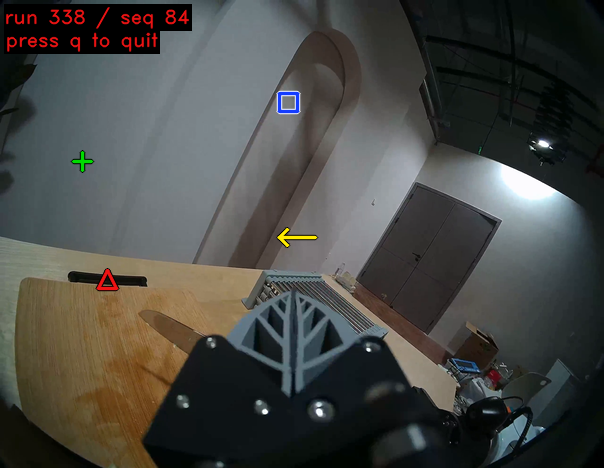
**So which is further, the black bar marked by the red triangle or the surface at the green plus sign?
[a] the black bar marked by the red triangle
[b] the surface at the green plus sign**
[b] the surface at the green plus sign

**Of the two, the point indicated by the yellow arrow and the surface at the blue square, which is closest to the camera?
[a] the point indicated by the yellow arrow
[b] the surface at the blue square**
[b] the surface at the blue square

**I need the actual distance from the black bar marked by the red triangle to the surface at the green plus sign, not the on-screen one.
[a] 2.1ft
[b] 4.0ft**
[b] 4.0ft

